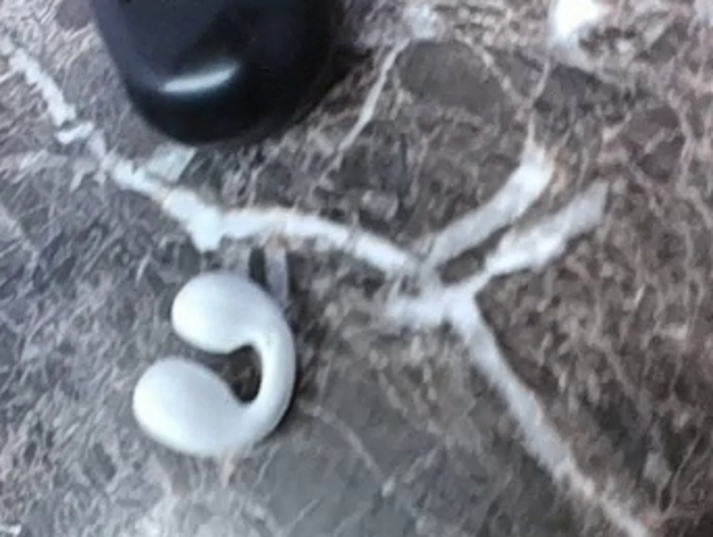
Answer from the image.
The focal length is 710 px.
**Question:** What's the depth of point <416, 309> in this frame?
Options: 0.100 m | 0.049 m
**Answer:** 0.100 m

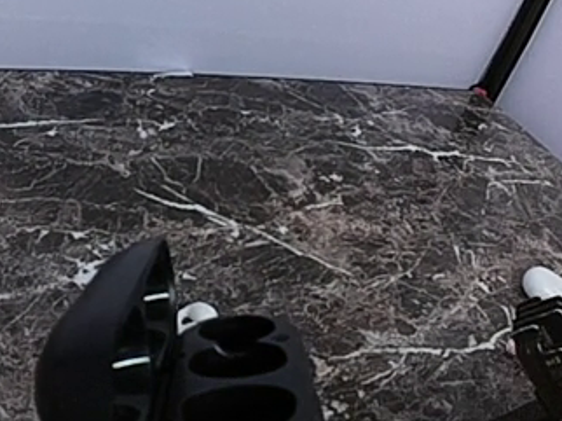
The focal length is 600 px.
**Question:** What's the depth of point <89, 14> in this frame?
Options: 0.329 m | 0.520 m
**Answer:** 0.520 m

